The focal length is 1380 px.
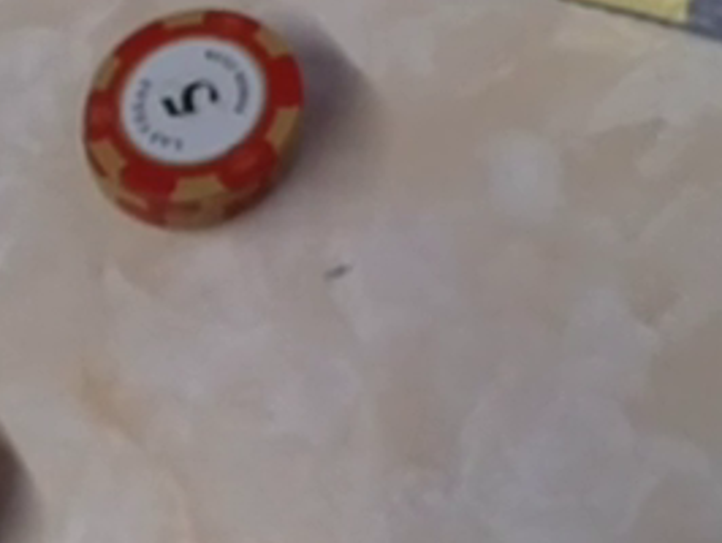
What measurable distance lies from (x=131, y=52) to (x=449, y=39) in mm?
60

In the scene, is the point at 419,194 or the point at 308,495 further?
the point at 419,194

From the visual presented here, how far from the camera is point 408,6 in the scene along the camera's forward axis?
266 millimetres

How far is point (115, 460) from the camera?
9.27 inches

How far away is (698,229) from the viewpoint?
23.8 cm

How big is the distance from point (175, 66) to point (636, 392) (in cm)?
9.9

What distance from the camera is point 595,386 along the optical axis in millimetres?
229

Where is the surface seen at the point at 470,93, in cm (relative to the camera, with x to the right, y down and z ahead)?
(2.0, -3.3, 25.6)

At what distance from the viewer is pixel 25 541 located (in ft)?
0.760

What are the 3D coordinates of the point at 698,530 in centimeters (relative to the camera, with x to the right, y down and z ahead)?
(5.4, 4.1, 21.6)

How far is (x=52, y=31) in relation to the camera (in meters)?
0.277

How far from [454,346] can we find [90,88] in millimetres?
81

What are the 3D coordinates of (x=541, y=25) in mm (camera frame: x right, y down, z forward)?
(34, -46, 260)

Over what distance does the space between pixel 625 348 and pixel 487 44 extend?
6.6 centimetres

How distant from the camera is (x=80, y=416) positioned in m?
0.240

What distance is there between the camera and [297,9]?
0.886 feet

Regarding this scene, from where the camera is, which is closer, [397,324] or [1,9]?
[397,324]

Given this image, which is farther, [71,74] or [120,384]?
[71,74]

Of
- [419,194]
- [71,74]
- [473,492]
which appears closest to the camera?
[473,492]

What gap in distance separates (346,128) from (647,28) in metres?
0.060

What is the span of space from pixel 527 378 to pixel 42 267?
92 mm

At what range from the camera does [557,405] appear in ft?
0.749

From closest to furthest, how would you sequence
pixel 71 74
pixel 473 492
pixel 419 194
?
pixel 473 492, pixel 419 194, pixel 71 74
